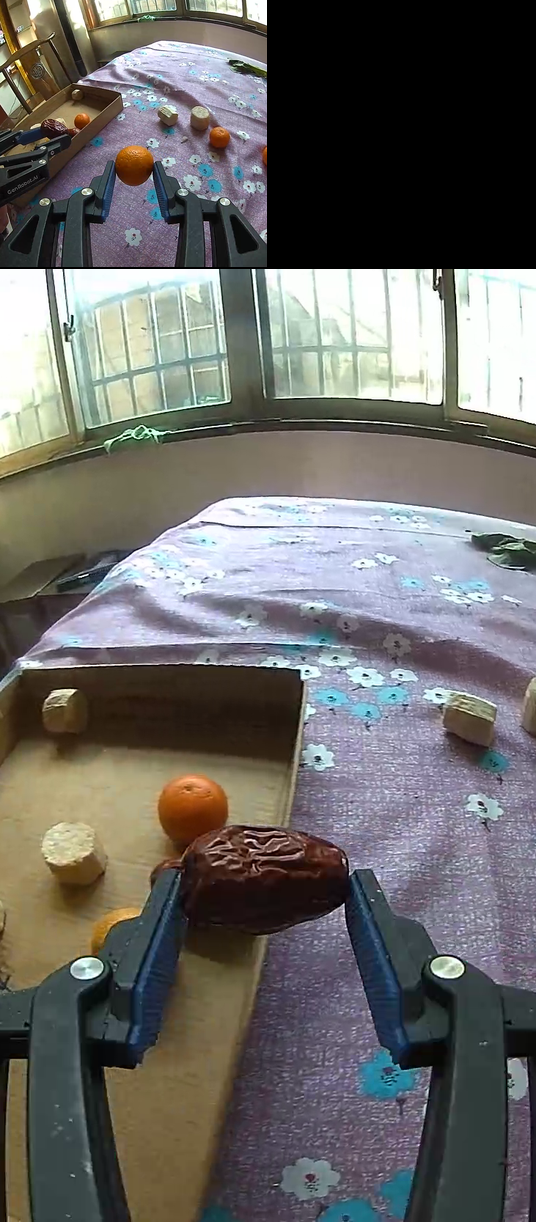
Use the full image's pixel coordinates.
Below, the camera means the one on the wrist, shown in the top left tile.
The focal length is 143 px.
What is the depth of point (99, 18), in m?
1.635
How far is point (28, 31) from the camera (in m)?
1.224
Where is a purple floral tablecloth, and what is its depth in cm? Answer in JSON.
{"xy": [181, 97], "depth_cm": 29.3}
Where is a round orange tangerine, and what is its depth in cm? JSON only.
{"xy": [134, 165], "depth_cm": 10.9}
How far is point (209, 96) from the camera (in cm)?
28.9
